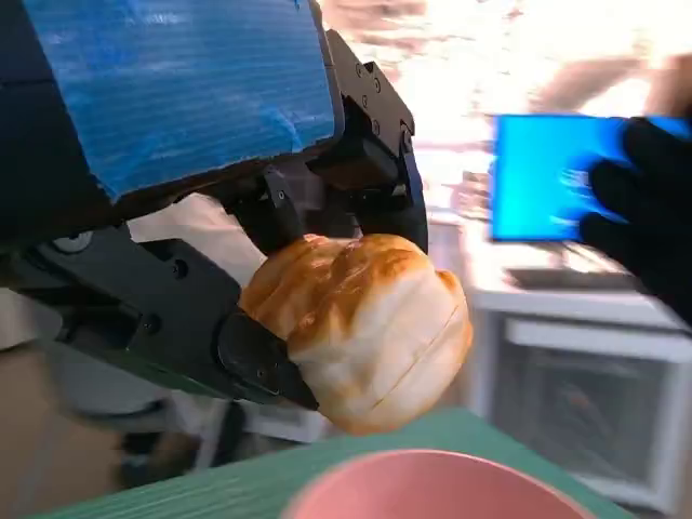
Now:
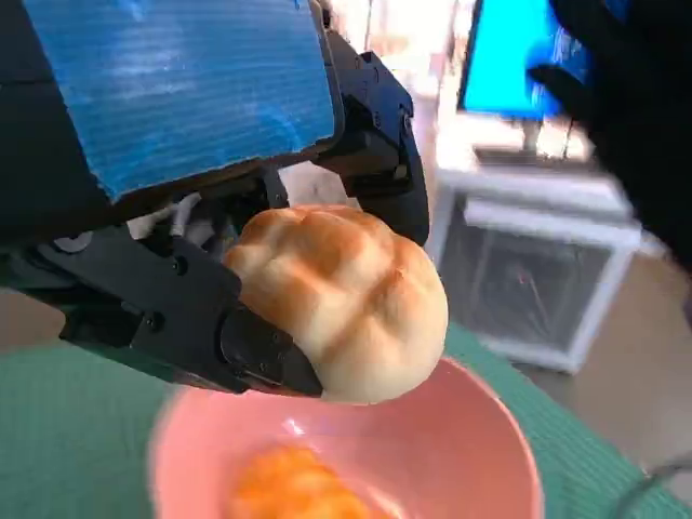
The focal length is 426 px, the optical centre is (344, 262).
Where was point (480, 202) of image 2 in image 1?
[522, 321]
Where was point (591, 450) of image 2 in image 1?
out of view
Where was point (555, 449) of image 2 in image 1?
out of view
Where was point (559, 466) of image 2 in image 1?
out of view
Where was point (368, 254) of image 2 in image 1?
moved
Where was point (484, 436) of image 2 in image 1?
out of view
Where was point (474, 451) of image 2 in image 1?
out of view
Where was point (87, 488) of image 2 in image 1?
out of view
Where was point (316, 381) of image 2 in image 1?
on the gripper
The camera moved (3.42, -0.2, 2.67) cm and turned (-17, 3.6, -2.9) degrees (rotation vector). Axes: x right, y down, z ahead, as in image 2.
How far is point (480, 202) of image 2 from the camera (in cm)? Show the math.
Match in image 1: (522, 321)
Lens distortion: small
With the camera's turn undone = (522, 321) rotated by (17, -3.6, 2.9) degrees = (491, 202)
Shift in x = 491 - 480 = 11 px
Pixels from centre = 491 - 344 = 147 px
Depth = (focal length × move right - pixels from centre × move ahead) / shift = (426 × 3.42 - 147 × 2.67) / 11 = (1456.92 - 392.49) / 11 = 1064.43 / 11 = 96.8 cm
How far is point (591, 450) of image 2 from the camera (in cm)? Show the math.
Match in image 1: out of view, so can't triangulate
Depth by eye ≈ 36.3 cm
